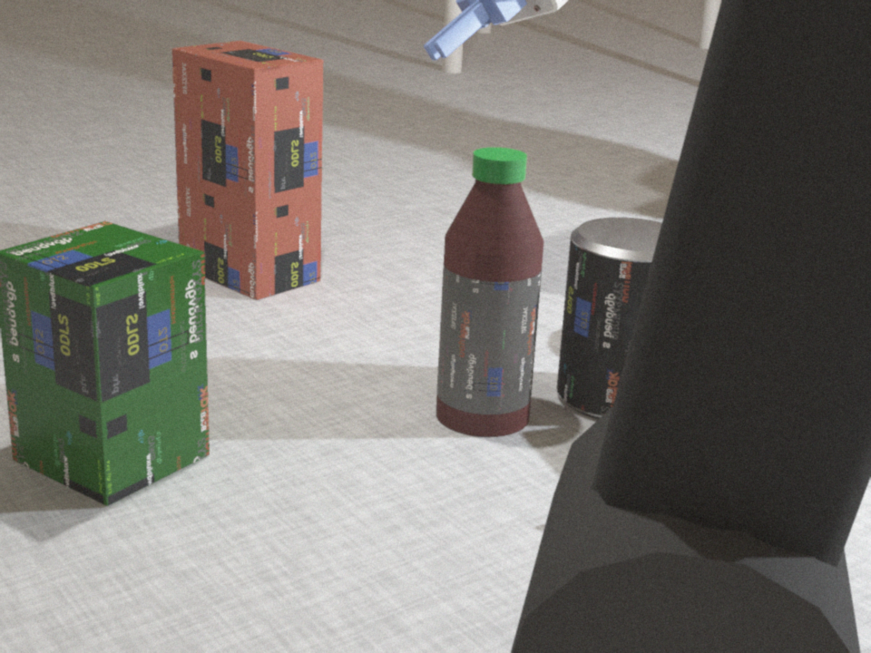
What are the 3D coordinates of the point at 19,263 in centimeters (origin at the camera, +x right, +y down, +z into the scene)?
(-20.8, -3.1, 61.6)

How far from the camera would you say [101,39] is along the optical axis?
1.89 m

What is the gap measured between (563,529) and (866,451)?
93 millimetres

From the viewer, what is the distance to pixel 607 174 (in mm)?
1288

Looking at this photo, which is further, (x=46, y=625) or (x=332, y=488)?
(x=332, y=488)

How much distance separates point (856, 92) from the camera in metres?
0.29

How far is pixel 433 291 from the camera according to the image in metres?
0.94

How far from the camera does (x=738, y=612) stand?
0.34 metres

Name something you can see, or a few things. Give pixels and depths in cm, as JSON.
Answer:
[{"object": "box", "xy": [249, 163], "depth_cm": 87.4}]

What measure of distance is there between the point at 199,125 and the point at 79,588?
1.411 feet

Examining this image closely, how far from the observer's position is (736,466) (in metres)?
0.34

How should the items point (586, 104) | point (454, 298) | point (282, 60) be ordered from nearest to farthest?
1. point (454, 298)
2. point (282, 60)
3. point (586, 104)

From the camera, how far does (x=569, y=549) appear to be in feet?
1.19

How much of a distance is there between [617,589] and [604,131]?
1.18 metres

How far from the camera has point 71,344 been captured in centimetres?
61.0

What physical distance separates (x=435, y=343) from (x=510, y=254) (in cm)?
18.1

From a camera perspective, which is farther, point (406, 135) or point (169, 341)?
point (406, 135)

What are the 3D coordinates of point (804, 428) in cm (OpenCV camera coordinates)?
(9.9, 2.7, 33.0)
